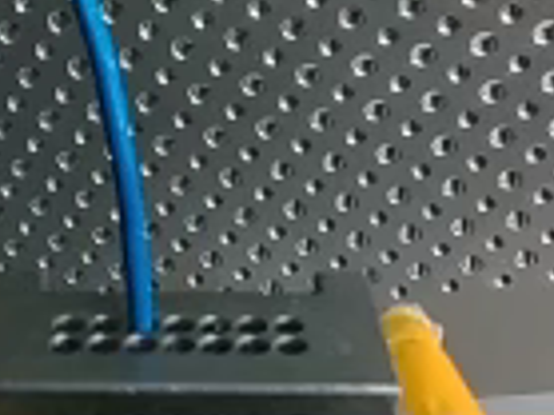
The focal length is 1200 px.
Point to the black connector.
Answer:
[173, 357]

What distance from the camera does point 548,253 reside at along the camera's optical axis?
46.8 centimetres

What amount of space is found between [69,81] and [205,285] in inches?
4.36

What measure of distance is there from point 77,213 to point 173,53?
0.292 feet

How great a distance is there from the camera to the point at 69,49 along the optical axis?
421mm

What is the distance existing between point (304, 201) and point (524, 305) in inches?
3.92

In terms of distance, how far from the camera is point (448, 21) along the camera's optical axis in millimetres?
408

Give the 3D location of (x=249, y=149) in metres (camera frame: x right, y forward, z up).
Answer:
(-0.010, 0.449, 0.022)

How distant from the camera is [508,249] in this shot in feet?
1.534

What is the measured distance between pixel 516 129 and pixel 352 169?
6.0 cm

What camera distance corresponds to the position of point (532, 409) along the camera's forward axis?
56.2 cm

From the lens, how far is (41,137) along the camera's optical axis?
44.9cm

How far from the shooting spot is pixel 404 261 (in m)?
0.476

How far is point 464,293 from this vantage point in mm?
486

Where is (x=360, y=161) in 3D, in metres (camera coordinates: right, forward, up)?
(0.031, 0.445, 0.017)
